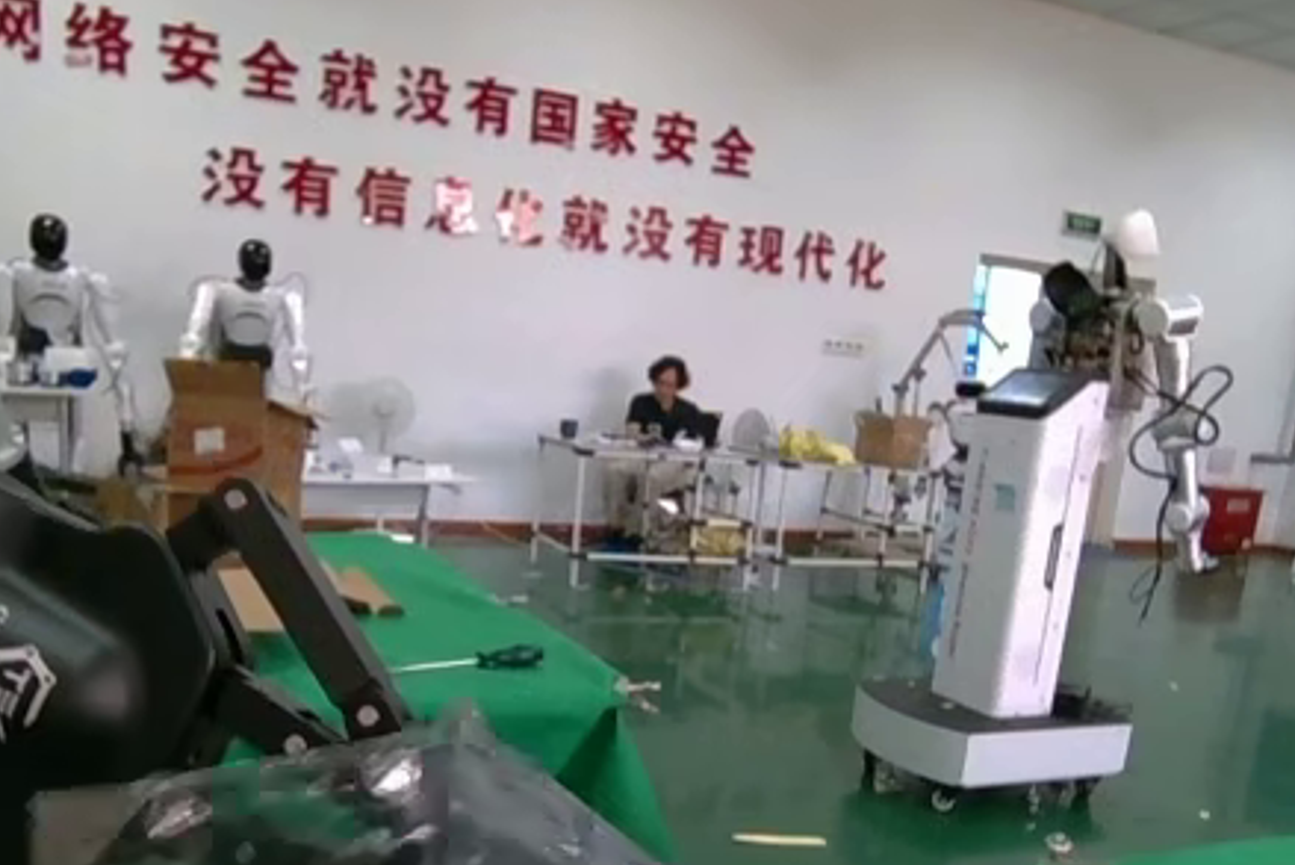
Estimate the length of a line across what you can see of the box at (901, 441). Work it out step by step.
True size ≈ 36.5 cm
Edges: (857, 436), (927, 445)
Size in pixels = sqrt((927 - 857)^2 + (445 - 436)^2) = 71 px
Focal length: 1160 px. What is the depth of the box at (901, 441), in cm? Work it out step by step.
Distance = focal length * true size / size in pixels = 1160 * 36.5 / 71 = 596.3 cm
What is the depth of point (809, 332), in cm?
656.3
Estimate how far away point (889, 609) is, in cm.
561.1
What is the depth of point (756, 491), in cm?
607.0
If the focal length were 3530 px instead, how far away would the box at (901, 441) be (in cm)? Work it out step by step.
Distance = focal length * true size / size in pixels = 3530 * 36.5 / 71 = 1814.7 cm
